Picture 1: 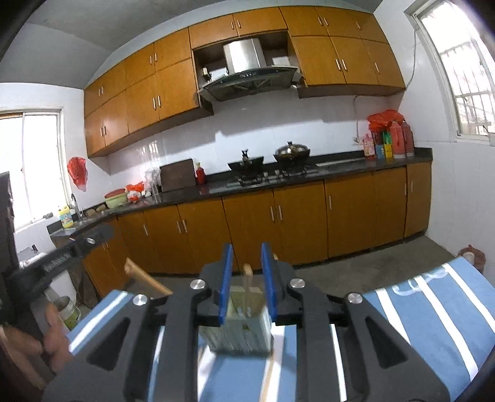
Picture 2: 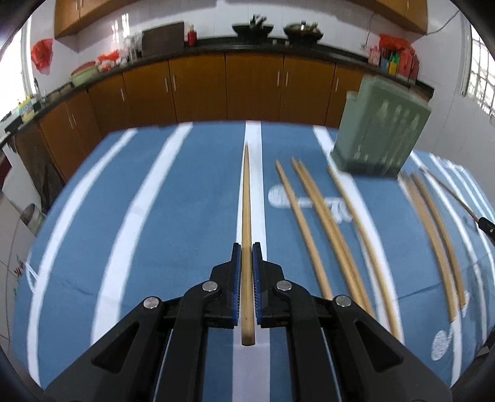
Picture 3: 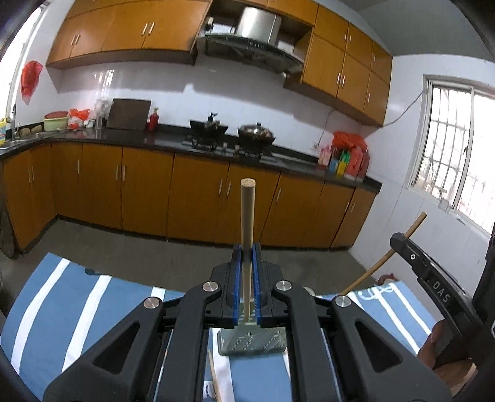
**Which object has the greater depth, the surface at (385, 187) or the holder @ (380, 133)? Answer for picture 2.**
the surface at (385, 187)

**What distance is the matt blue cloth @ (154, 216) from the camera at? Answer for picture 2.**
20 cm

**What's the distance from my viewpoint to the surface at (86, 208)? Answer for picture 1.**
168 cm

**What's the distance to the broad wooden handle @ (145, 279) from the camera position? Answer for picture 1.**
21 cm

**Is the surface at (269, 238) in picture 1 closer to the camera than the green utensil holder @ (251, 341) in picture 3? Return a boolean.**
false

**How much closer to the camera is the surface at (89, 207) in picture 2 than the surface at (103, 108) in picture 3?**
106 cm

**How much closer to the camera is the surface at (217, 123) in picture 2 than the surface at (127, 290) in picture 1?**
116 cm

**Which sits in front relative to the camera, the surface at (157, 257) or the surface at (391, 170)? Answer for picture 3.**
the surface at (157, 257)

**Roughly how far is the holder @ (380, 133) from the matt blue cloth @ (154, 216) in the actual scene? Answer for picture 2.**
31 cm

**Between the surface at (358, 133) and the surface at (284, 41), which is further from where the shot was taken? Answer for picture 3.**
the surface at (358, 133)

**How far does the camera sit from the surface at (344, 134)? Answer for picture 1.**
170 cm

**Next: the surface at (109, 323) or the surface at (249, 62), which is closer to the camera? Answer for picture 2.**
the surface at (109, 323)

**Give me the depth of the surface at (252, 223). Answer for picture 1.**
144 cm

